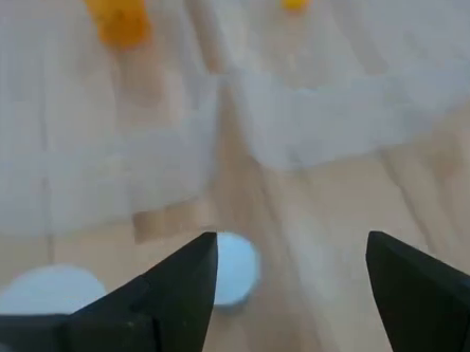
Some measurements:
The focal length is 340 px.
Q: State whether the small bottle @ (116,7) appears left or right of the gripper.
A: Left.
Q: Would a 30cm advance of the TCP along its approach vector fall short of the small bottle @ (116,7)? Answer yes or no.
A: No.
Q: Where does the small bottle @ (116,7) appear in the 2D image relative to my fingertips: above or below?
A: Above.
